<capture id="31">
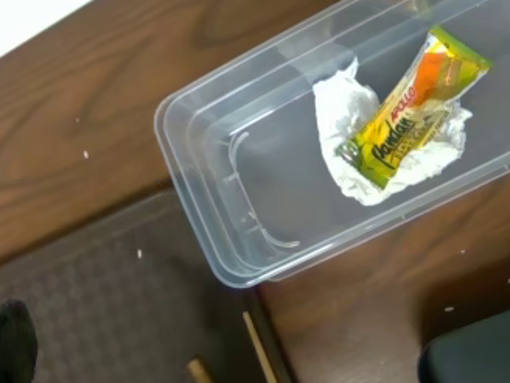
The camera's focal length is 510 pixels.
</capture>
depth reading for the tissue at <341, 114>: 37.3 centimetres
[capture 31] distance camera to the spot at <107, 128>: 45.9 centimetres
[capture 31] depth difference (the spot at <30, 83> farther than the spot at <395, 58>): 9.5 centimetres
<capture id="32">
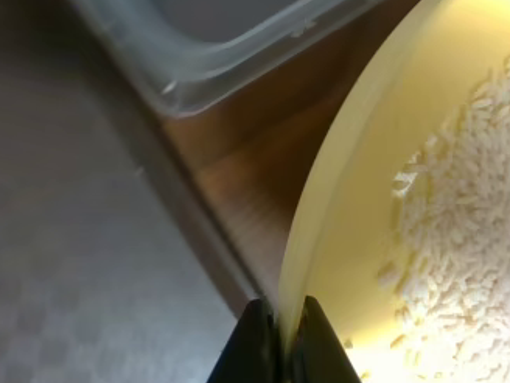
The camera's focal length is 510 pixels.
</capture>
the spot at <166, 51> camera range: 23.2 centimetres
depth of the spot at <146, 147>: 23.3 centimetres
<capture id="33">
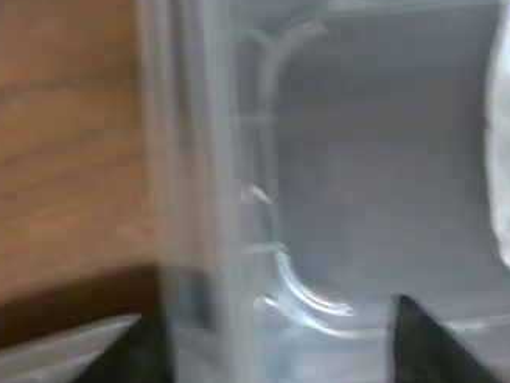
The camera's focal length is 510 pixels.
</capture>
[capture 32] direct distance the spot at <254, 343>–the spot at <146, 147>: 16.6 centimetres
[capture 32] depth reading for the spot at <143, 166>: 23.3 centimetres
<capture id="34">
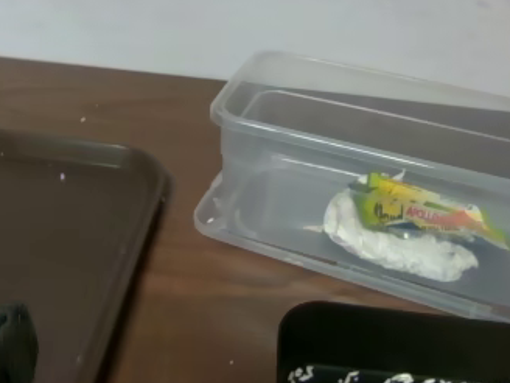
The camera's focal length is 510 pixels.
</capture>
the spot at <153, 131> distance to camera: 49.2 centimetres
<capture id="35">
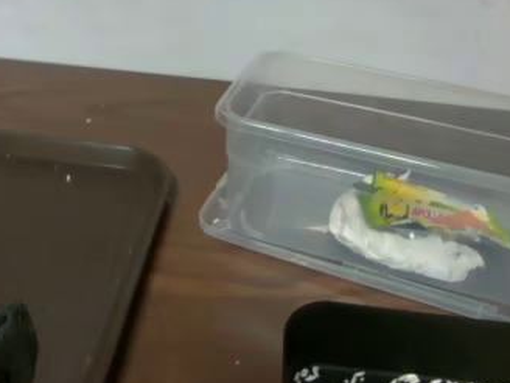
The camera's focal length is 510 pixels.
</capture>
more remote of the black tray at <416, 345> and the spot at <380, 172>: the spot at <380, 172>
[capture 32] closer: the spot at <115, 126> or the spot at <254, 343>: the spot at <254, 343>
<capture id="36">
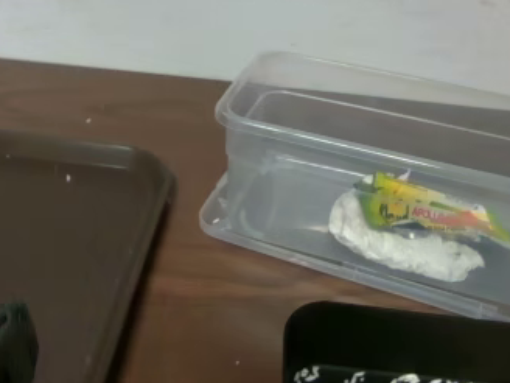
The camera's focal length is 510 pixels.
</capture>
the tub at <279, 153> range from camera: 32.6 centimetres
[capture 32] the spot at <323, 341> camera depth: 7.6 centimetres
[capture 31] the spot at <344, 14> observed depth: 34.7 centimetres
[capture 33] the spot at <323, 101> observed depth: 18.0 centimetres
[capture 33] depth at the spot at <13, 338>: 18.7 centimetres
